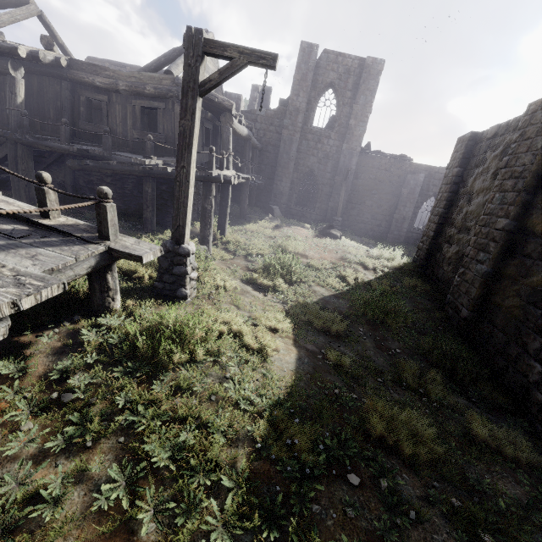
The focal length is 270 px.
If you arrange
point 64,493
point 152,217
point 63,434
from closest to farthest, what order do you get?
1. point 64,493
2. point 63,434
3. point 152,217

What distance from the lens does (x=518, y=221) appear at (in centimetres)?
697

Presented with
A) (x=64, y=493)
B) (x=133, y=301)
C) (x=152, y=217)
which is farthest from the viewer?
(x=152, y=217)

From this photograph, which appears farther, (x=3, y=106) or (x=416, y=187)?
(x=416, y=187)

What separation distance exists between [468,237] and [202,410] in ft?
33.0

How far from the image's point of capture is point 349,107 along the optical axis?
1992 centimetres

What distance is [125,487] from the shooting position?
2.33m

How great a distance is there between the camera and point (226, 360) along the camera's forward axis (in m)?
4.10

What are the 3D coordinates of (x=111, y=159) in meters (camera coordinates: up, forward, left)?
(3.84, 9.35, 5.51)

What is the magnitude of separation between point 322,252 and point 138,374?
10.6m

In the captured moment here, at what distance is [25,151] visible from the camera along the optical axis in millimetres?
9625

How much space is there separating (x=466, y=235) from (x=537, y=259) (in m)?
3.41

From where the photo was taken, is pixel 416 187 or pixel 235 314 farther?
pixel 416 187

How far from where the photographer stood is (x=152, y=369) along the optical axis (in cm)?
343

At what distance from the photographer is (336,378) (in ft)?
15.4

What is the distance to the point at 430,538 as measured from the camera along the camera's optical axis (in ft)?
8.19

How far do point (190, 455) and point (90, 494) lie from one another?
0.82 m

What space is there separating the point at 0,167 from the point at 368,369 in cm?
713

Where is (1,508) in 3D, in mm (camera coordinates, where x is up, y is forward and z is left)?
(-1854, 2115, 2105)

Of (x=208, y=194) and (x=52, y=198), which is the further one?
(x=208, y=194)

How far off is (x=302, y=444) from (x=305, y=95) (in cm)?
2220

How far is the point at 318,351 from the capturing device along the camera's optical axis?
217 inches

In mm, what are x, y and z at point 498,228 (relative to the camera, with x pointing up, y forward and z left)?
(1144, 7250, -6083)
